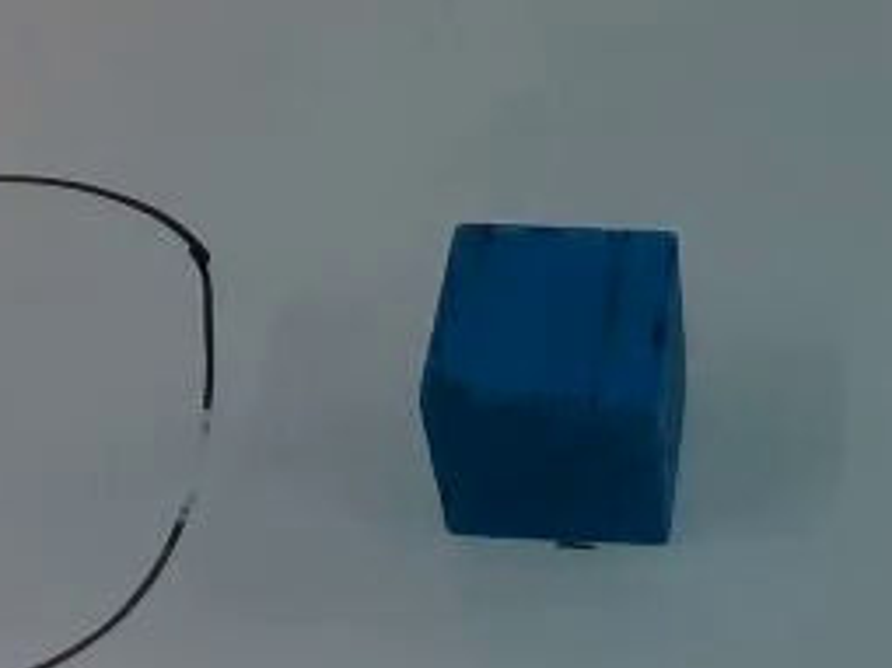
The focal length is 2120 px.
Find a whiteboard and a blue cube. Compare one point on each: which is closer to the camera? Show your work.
Whiteboard: pixel (89, 106), depth ≈ 57.0 cm
Blue cube: pixel (554, 351), depth ≈ 44.0 cm
Comparison: 44.0 < 57.0
Closer: blue cube
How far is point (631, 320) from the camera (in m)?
0.45
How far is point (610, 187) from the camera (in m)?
0.55
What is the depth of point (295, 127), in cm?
56.4
